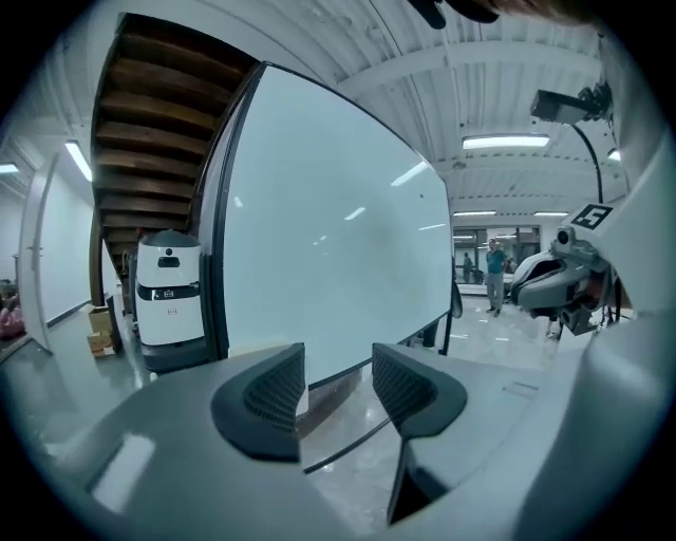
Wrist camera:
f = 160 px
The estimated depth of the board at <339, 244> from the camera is 39.3 centimetres.
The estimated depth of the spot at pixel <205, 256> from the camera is 22.2 centimetres.
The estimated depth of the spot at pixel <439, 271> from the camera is 78.9 centimetres.
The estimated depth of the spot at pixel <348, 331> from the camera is 41.1 centimetres.
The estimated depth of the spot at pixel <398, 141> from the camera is 57.3 centimetres.
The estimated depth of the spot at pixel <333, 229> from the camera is 38.0 centimetres.
